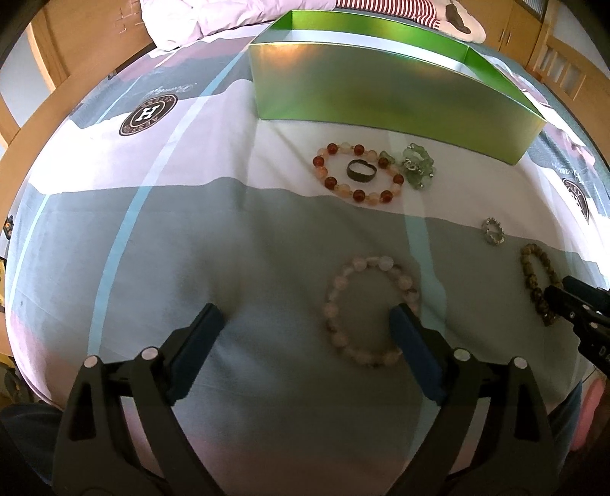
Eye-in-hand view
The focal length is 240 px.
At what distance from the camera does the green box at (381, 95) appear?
14.6 cm.
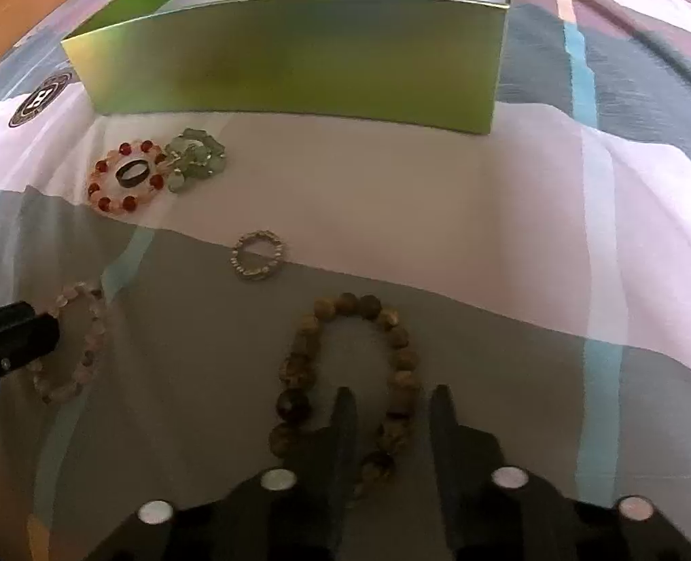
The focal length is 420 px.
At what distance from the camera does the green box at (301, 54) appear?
18.1 cm.
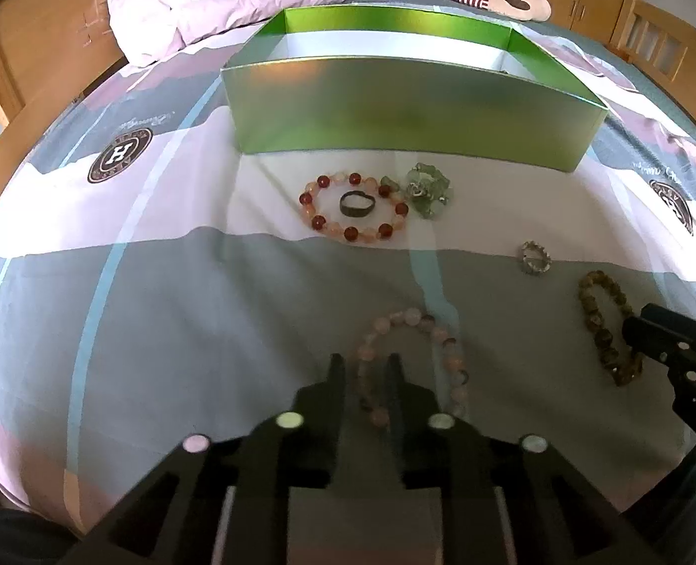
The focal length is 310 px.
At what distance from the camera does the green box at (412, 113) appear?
17.3 cm.
